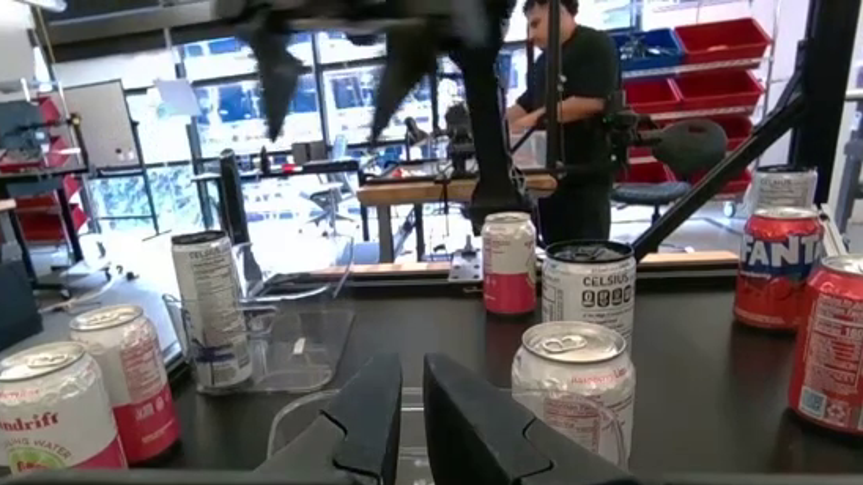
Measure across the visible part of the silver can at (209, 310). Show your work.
True size ≈ 5.6 cm
Edges: (183, 315), (239, 305)
Apparent size = √((239 − 183)² + (315 − 305)²) = 57 px
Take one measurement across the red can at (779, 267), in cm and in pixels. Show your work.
True size ≈ 13.2 cm
Edges: (771, 327), (787, 208)
Apparent size = √((787 − 771)² + (327 − 208)²) = 120 px
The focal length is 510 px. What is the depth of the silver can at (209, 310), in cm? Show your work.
Depth = focal length × true size / apparent size = 510 × 5.6 / 57 = 50.1 cm
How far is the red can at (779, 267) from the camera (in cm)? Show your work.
Depth = focal length × true size / apparent size = 510 × 13.2 / 120 = 56.1 cm
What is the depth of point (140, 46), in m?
4.55
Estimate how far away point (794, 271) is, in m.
0.55
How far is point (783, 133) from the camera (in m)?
0.65
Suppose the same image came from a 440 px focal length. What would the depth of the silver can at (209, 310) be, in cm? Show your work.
Depth = focal length × true size / apparent size = 440 × 5.6 / 57 = 43.2 cm
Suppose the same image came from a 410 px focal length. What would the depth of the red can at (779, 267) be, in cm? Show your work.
Depth = focal length × true size / apparent size = 410 × 13.2 / 120 = 45.1 cm
